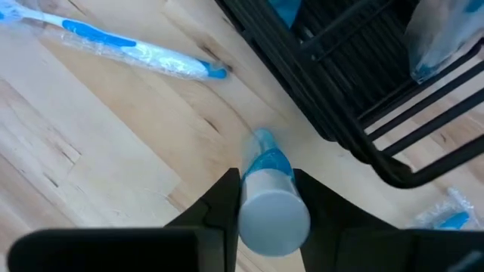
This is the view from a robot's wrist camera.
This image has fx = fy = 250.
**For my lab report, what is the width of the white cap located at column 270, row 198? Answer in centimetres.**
Approx. 2.0cm.

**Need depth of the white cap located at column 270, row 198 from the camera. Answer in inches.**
Approx. 2.8in.

